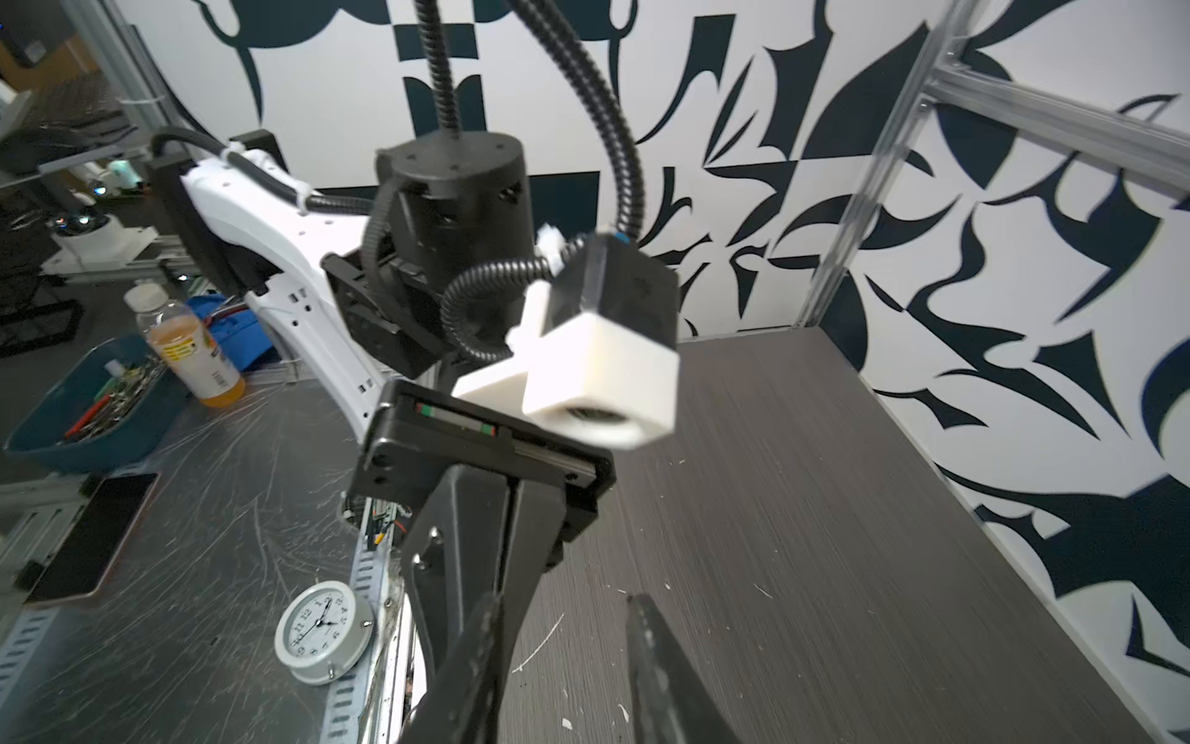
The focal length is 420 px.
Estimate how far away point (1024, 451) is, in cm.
54.0
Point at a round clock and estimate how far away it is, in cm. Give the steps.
Pixel: (323, 628)
Edge pixels: (293, 600), (355, 663)
Apparent size = √((355 − 293)² + (663 − 600)²) = 88 px
True size ≈ 9.4 cm
Depth = focal length × true size ÷ apparent size = 420 × 9.4 ÷ 88 = 44.9 cm
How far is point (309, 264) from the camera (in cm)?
28.8
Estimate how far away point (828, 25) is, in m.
0.555
